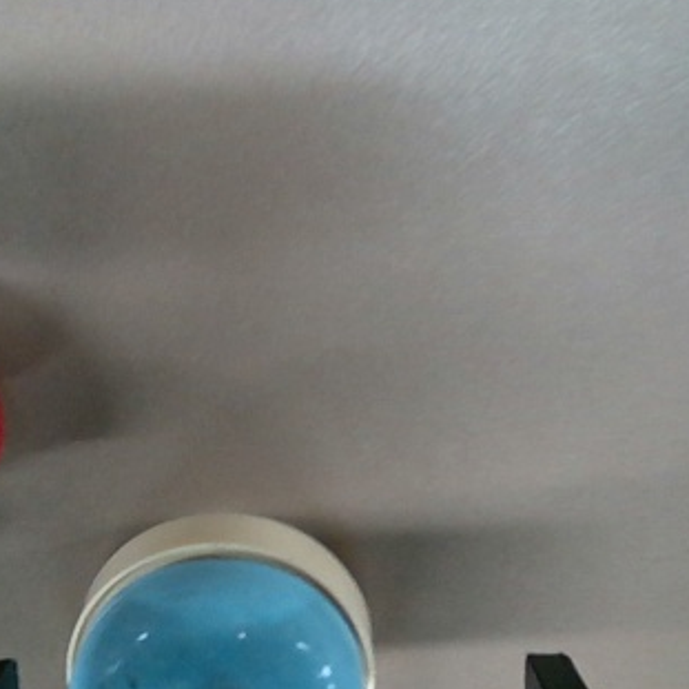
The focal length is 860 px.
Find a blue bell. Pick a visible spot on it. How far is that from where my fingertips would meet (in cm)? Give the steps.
Where the fingertips would meet: pixel (272, 672), depth ≈ 16.4 cm
Blue bell: pixel (220, 679), depth ≈ 15.1 cm
Ahead = object depth - fingertip depth = 15.1 - 16.4 = -1.3 cm
Right of the fingertips ≈ -0.8 cm
Down from the fingertips ≈ -0.3 cm
Total distance = √(ahead² + right² + down²) = √((-1.3)² + (-0.8)² + (-0.3)²) = 1.6 cm
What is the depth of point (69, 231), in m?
0.158
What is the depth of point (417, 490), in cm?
17.6
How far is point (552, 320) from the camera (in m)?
0.165
